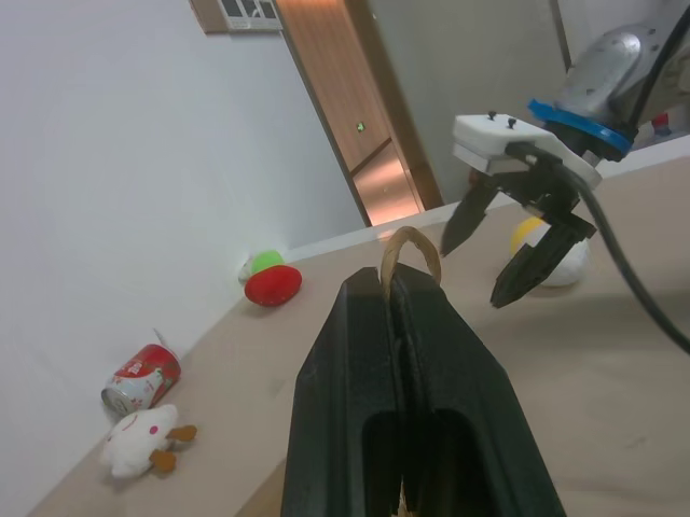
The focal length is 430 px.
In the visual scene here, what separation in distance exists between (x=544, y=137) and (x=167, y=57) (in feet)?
2.559

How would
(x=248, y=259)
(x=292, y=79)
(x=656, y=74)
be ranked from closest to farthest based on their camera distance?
(x=656, y=74) < (x=248, y=259) < (x=292, y=79)

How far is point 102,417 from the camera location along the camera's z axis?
0.553m

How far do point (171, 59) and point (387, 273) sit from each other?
0.893 meters

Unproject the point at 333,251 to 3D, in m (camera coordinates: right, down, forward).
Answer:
(-0.022, -0.016, 0.852)

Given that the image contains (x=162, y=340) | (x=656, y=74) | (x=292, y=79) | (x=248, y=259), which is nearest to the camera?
(x=656, y=74)

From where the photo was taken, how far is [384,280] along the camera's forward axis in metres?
0.085

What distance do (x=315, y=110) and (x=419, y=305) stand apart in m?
1.215

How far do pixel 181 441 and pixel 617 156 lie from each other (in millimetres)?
484

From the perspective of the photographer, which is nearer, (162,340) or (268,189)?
(162,340)

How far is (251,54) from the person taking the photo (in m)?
1.001

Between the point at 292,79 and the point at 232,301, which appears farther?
the point at 292,79

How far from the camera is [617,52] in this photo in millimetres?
270

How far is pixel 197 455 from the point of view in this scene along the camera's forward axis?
43.2 cm

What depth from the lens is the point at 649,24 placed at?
264 mm

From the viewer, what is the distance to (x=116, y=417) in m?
0.554

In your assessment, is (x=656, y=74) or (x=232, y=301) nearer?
(x=656, y=74)

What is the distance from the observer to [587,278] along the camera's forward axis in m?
0.409

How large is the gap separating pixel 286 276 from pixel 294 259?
0.187 metres

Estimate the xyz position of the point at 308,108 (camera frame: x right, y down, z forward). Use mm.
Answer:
(-100, -420, 1183)

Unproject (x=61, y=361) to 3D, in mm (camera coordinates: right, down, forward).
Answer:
(-356, 128, 532)

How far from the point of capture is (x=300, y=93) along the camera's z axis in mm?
1157

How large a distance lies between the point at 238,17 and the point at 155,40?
230 mm
